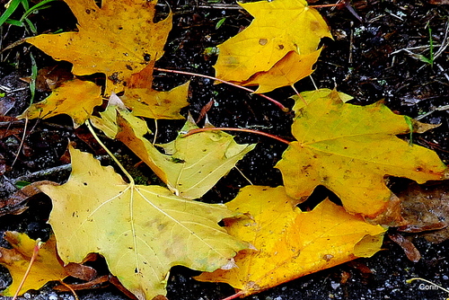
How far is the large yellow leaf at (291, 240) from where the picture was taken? 459 millimetres.
